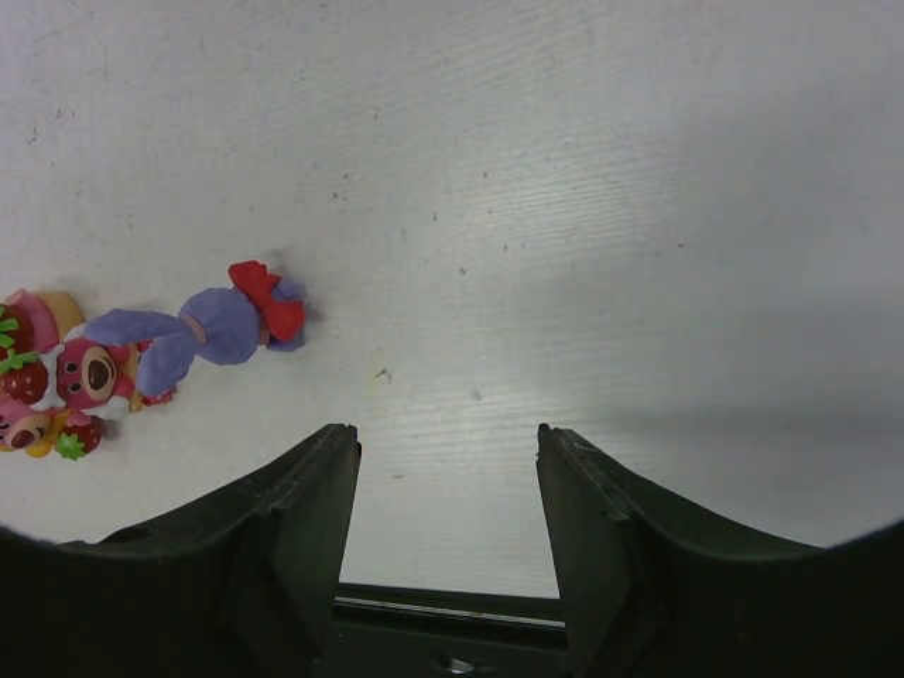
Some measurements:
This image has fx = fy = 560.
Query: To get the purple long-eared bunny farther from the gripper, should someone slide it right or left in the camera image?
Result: left
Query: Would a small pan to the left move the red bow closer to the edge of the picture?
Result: no
